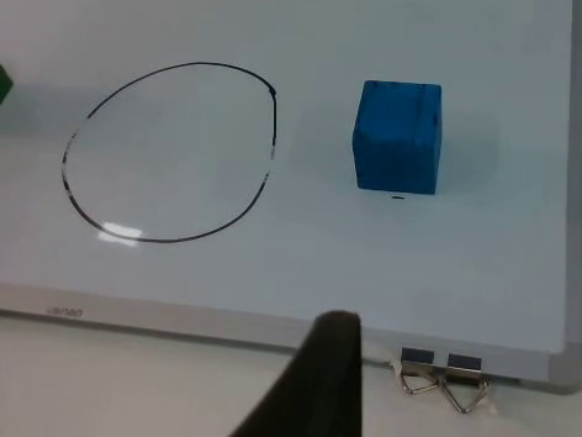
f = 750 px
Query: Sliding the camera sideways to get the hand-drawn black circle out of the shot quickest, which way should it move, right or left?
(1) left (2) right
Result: (2)
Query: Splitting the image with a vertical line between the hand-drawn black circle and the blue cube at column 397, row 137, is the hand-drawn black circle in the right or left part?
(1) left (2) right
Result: (1)
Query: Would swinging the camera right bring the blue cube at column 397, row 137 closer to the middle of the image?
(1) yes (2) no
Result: (1)
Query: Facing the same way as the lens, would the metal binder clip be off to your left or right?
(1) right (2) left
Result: (1)
